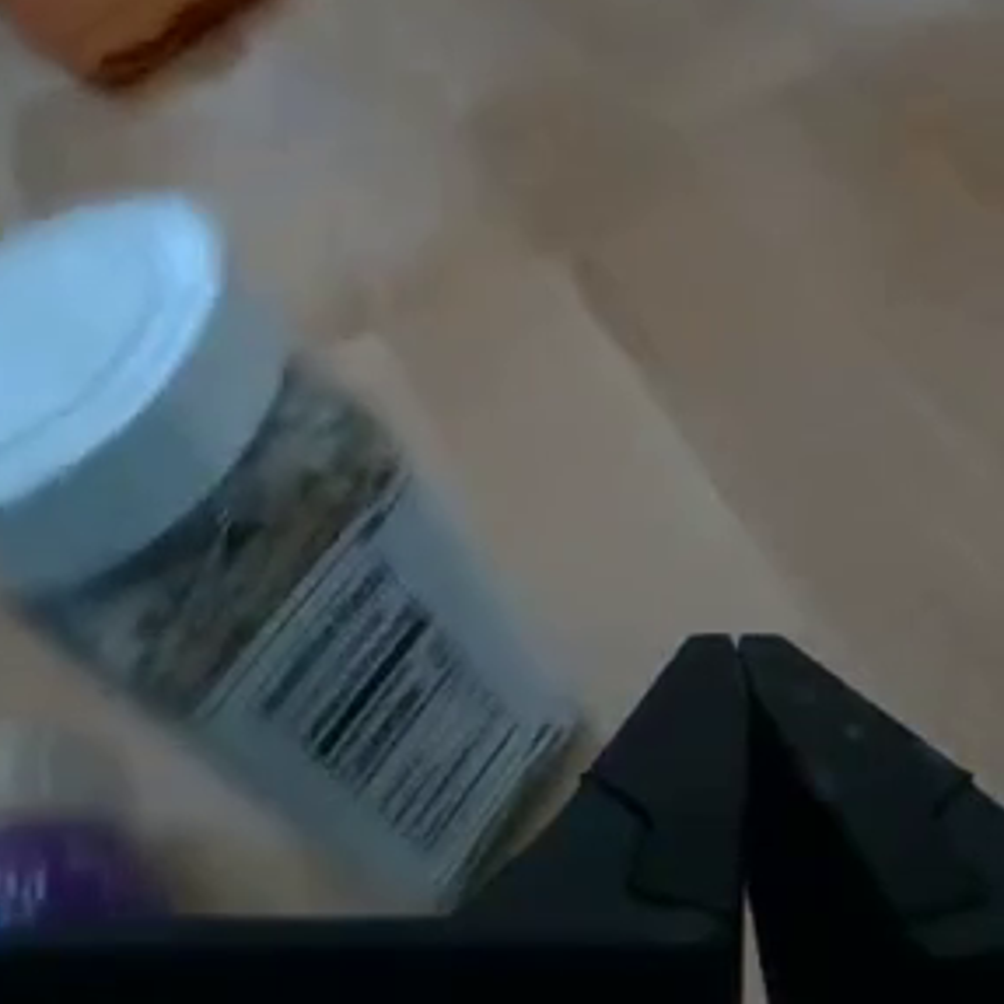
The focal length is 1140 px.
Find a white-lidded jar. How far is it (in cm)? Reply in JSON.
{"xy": [96, 439], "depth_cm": 10.3}
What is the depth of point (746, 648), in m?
0.10
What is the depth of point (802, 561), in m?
0.20
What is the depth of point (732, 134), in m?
0.28
